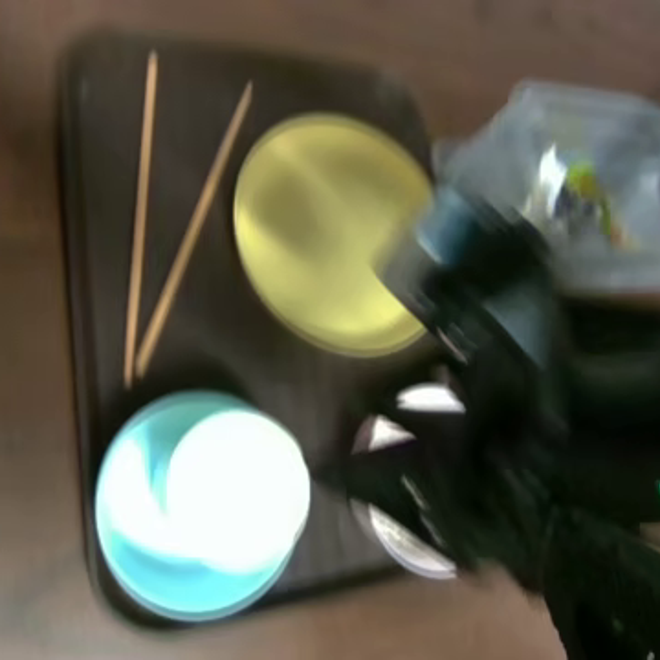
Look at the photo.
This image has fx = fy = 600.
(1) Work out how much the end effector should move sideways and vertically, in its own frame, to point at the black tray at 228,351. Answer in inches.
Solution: 1.0 in left, 4.8 in down.
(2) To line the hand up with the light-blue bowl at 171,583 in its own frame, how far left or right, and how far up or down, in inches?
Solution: 2.1 in left, 8.3 in down.
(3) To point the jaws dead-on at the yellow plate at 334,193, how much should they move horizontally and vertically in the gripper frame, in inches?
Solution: 2.2 in right, 1.5 in down.
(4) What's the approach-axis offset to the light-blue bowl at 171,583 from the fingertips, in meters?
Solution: 0.172 m.
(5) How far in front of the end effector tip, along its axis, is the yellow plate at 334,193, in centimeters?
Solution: 40.5 cm.
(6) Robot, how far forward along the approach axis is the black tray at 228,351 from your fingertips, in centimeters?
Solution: 29.6 cm.
